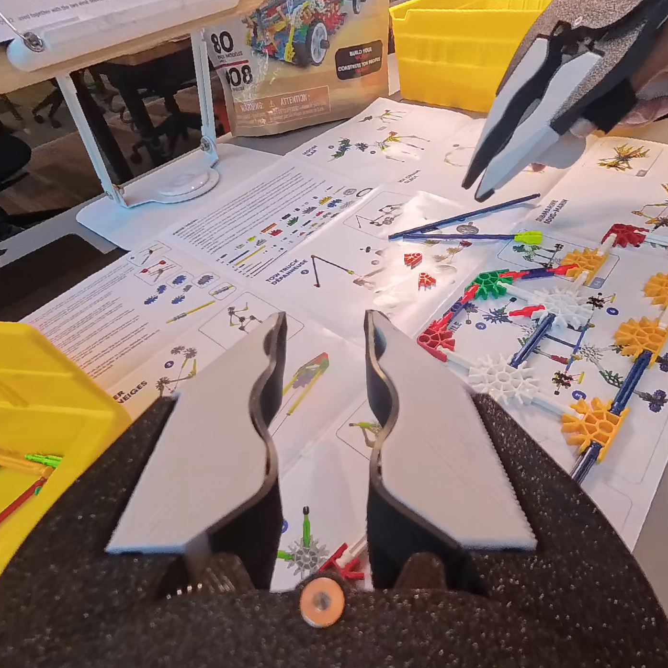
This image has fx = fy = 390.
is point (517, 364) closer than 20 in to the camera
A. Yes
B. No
A

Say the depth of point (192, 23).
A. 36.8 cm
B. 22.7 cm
A

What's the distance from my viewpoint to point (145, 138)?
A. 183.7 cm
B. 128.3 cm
A

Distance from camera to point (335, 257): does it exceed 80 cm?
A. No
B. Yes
A

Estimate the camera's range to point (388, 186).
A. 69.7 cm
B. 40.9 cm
B

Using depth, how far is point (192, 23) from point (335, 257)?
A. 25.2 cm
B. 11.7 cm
A

